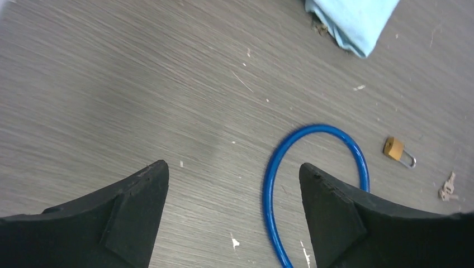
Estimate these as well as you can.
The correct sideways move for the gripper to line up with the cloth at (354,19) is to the right.
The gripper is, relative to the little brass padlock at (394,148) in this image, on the left.
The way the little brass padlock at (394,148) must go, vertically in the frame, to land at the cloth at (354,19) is up.
